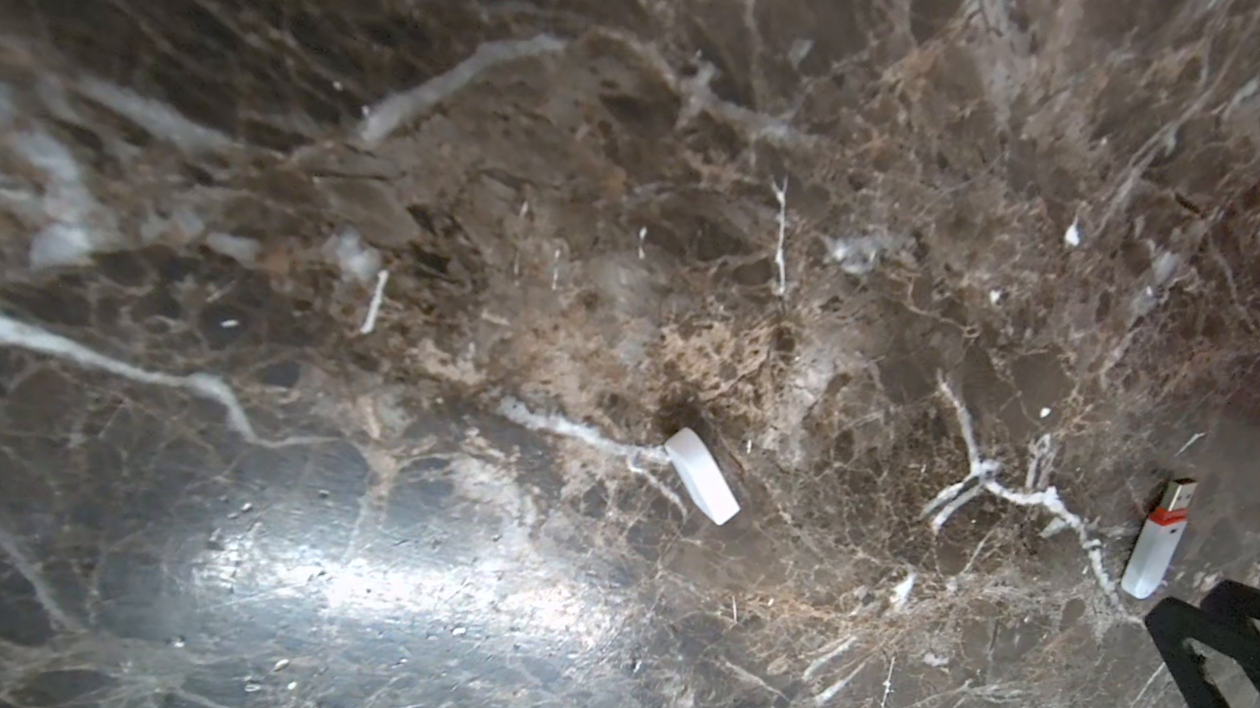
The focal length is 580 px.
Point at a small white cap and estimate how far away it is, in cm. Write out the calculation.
Position in the image: (691, 459)
Opposite edges: (677, 432), (725, 521)
Apparent size = √((725 − 677)² + (521 − 432)²) = 101 px
True size ≈ 2.4 cm
Depth = focal length × true size / apparent size = 580 × 2.4 / 101 = 13.8 cm
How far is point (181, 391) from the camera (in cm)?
11.0
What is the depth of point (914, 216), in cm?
15.5
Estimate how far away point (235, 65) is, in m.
0.096
